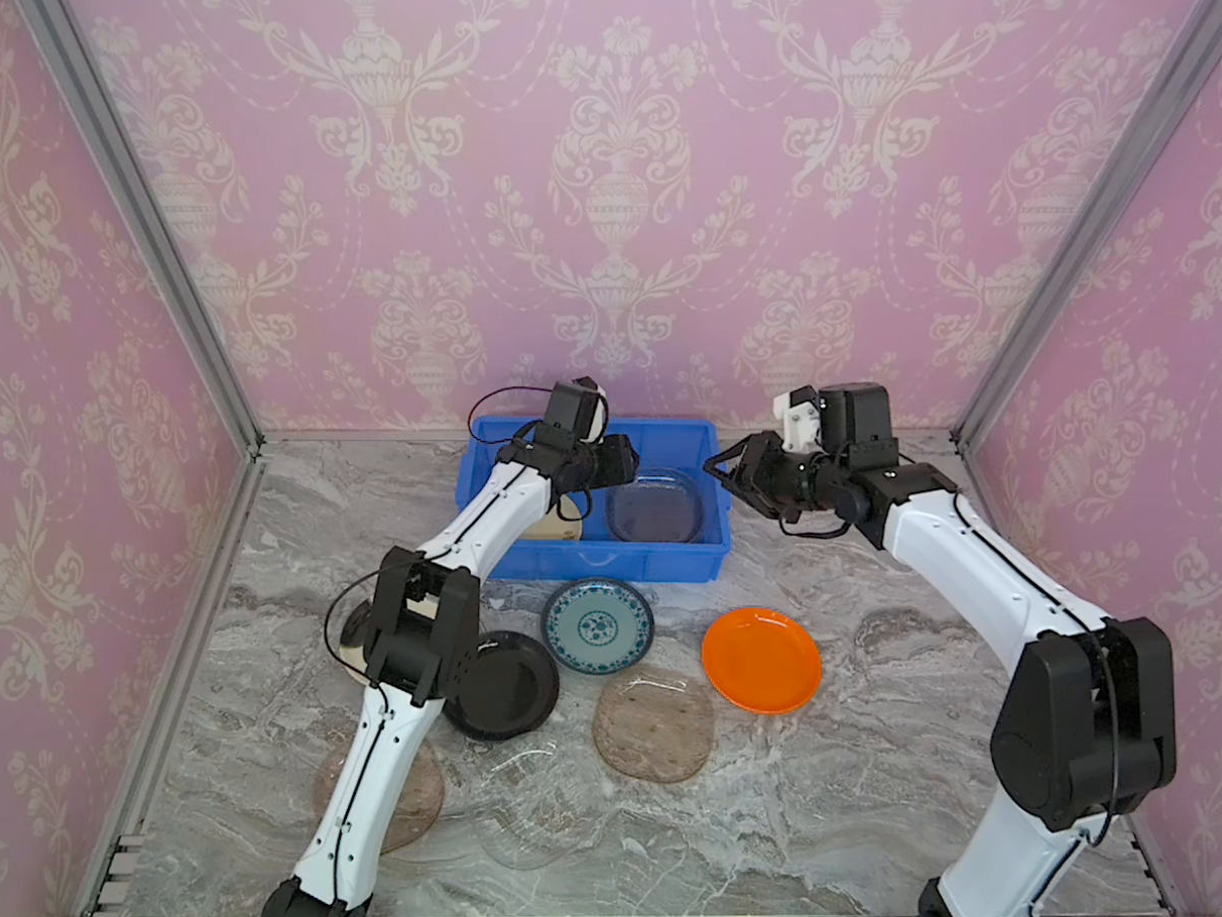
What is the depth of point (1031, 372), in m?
1.124
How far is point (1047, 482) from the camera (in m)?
1.083
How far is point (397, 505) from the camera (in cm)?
115.1
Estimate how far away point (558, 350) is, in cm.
113.9
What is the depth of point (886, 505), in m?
0.642
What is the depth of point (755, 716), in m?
0.928
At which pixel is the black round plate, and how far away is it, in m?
(480, 694), 0.937 m
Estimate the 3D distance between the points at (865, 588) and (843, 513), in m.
0.400
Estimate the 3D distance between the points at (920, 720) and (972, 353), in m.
0.580
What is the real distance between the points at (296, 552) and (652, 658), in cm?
53.8
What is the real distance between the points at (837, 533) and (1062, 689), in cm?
29.7
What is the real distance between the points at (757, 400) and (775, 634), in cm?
41.9
